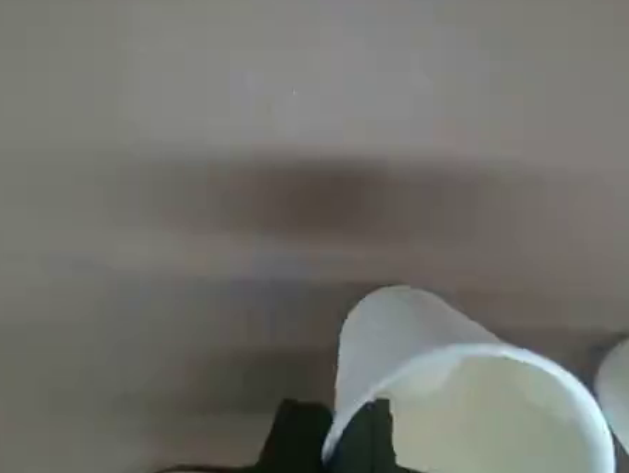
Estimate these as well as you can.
Is the spot at pixel <23, 470> more than 40 centimeters from where the picture was taken? (yes/no)
=> No.
What depth does the camera see the spot at pixel <277, 271> at? Give it in centimeters. Answer in a sentence.
=> Relative to the camera, the spot at pixel <277, 271> sits at a depth of 23.7 centimeters.
I need the actual distance from the spot at pixel <24, 259> to the spot at pixel <569, 139>, not the on-screen one. Give it in centimeters. Answer in a sentence.
=> The distance separating the spot at pixel <24, 259> and the spot at pixel <569, 139> is roughly 23.4 centimeters.
please estimate depth for the spot at pixel <569, 139>
Give it in centimeters. Answer in a sentence.
=> From the lens, the spot at pixel <569, 139> is about 22.4 centimeters away.
